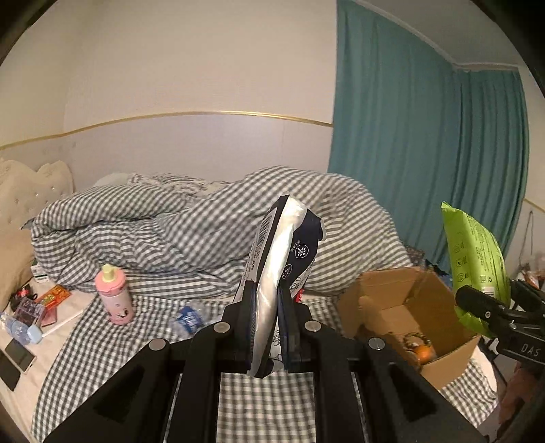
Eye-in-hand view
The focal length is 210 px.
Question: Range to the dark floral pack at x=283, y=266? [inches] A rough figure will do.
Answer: approximately 5 in

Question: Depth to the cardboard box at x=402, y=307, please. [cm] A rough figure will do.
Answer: approximately 52 cm

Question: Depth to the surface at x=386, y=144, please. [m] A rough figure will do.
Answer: approximately 1.37 m

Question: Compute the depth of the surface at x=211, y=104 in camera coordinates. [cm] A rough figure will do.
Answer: approximately 110 cm

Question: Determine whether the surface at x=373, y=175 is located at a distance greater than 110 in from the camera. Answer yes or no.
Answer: no

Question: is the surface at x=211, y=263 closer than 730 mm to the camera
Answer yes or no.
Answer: yes

